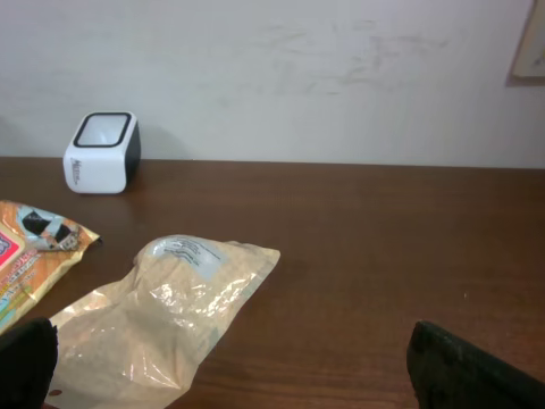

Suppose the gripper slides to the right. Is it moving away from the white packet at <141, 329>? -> Yes.
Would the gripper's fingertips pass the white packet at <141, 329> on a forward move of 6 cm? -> No.
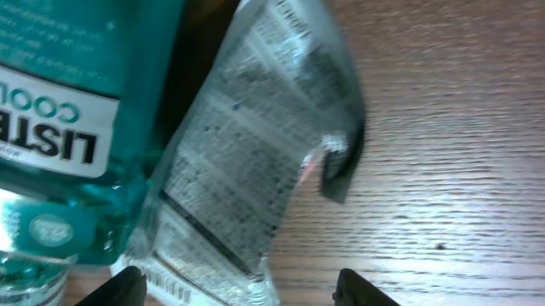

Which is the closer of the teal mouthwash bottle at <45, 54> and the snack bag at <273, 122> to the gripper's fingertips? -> The snack bag.
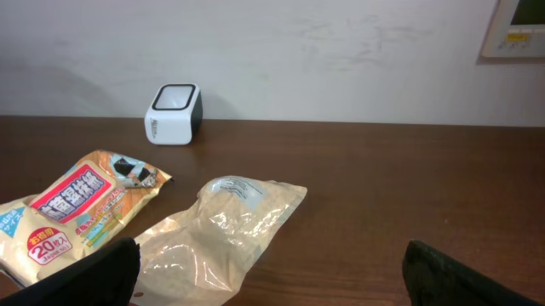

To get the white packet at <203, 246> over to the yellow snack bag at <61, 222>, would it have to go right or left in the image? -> Left.
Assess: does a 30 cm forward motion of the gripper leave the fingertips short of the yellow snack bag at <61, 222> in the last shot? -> No.
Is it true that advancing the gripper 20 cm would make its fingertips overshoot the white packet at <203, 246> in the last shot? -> Yes.
